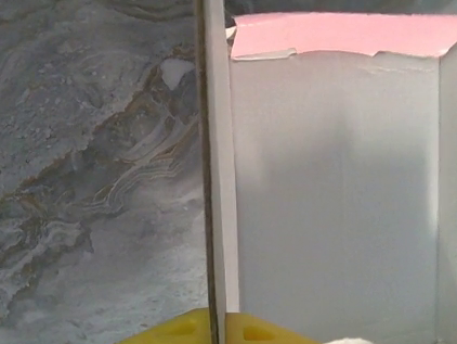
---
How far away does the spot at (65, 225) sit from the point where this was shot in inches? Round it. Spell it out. eleven inches
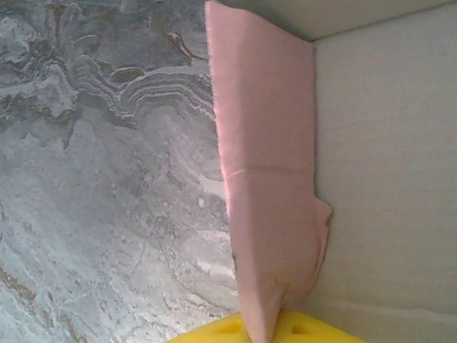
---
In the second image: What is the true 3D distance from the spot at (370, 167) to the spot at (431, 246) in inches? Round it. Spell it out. one inch
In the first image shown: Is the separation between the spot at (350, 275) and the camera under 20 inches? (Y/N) Y
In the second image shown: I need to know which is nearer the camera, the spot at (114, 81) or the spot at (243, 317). the spot at (243, 317)
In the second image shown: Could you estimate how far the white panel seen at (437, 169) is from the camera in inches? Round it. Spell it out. three inches
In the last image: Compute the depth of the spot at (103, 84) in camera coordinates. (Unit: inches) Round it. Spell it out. six inches
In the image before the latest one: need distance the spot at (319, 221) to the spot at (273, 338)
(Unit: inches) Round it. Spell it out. seven inches
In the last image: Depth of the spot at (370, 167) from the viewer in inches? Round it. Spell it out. four inches
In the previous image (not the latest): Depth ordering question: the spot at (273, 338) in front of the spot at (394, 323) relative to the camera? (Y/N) Y
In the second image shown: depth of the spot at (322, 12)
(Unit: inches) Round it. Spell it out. four inches
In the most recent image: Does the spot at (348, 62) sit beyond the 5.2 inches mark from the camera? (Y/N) N
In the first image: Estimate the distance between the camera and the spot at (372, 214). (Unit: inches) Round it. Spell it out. ten inches
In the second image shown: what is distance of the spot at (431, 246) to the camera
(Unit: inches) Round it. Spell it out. three inches
